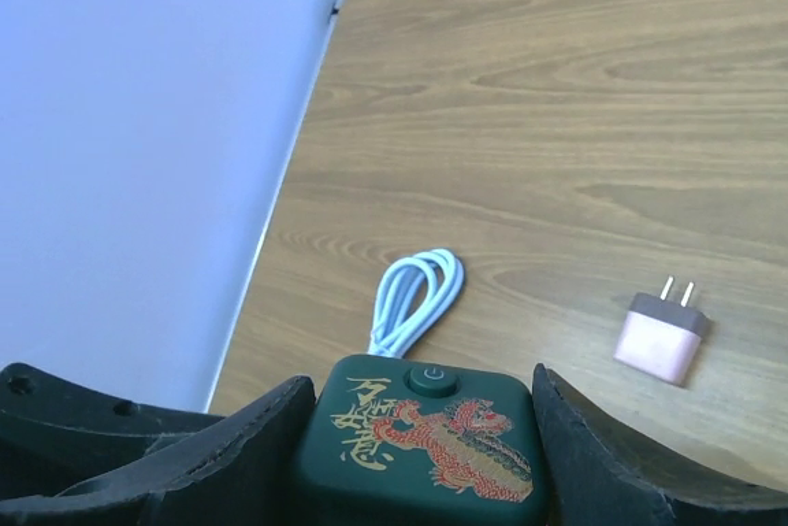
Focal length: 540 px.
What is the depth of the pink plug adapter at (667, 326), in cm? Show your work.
Actual size ≈ 4.3 cm
Edge pixels: (630, 310), (700, 341)
Apparent size = sqrt((700 - 630)^2 + (341 - 310)^2) = 77 px
Distance = focal length * actual size / apparent size = 540 * 4.3 / 77 = 30.2 cm
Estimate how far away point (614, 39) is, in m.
0.403
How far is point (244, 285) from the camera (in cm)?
64.5
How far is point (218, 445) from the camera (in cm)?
9.5
